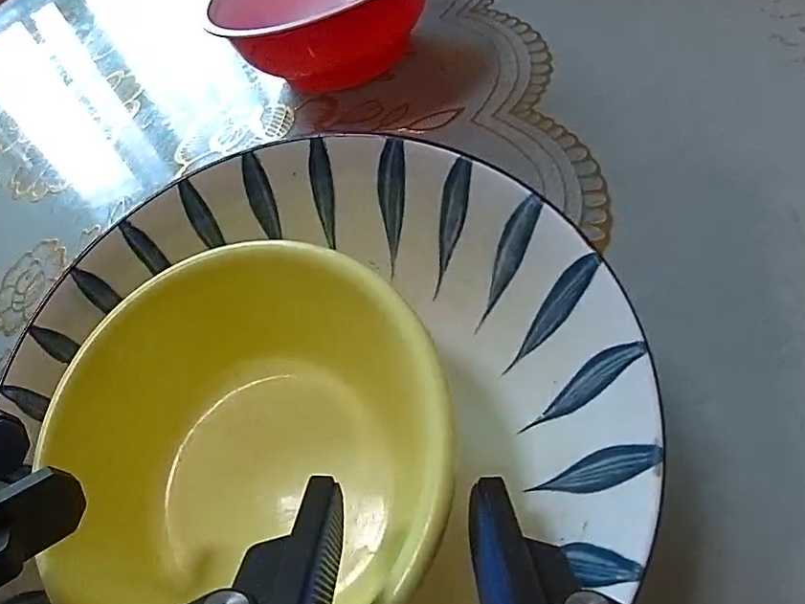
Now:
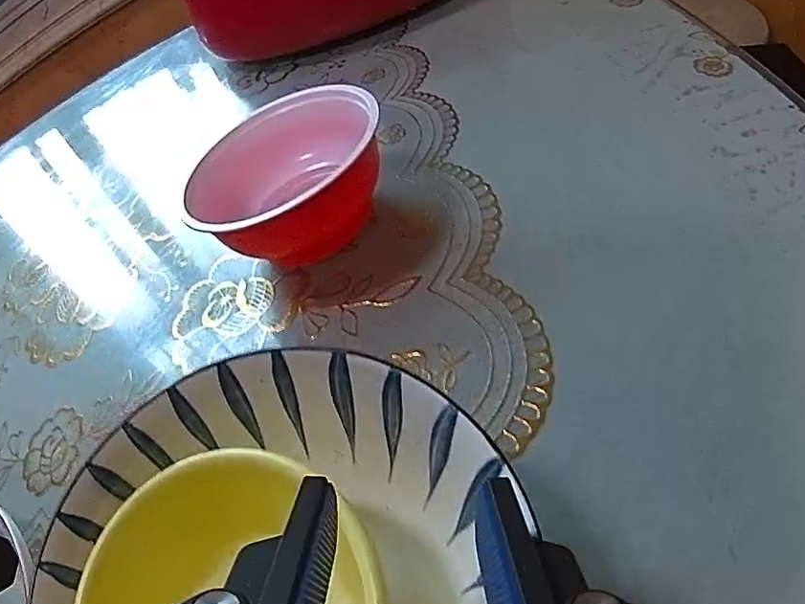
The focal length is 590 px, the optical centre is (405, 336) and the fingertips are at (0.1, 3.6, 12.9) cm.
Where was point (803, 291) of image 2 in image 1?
out of view
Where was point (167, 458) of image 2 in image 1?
[165, 261]
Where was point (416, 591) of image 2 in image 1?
[465, 435]
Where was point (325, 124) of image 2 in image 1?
out of view
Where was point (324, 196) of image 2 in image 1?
[365, 11]
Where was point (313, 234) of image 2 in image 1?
[346, 55]
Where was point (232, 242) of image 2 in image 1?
[255, 55]
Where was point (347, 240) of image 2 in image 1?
[381, 70]
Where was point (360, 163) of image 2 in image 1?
out of view
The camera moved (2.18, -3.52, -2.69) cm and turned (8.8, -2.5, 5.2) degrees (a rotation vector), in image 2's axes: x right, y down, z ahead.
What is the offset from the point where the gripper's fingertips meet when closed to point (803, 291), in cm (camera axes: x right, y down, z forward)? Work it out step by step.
In image 1: out of view, so can't triangulate
Estimated depth ~ 20.9 cm
Right of the camera ~ 17.0 cm
Down from the camera ~ -1.9 cm
From the fingertips = (right, down, depth) - fingertips = (17.0, -1.9, 20.9) - (0.1, 3.6, 12.9) = (16.9, -5.5, 8.0) cm
If I closed now, would that point be between the fingertips? no
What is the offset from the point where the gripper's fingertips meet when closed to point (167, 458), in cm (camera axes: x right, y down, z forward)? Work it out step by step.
In image 1: (165, 261)
Lens distortion: too large to triangulate
Estimated depth ~ 21.1 cm
Right of the camera ~ -9.2 cm
Down from the camera ~ 4.7 cm
From the fingertips = (right, down, depth) - fingertips = (-9.2, 4.7, 21.1) - (0.1, 3.6, 12.9) = (-9.3, 1.1, 8.2) cm
If I closed now, would that point be between the fingertips? no
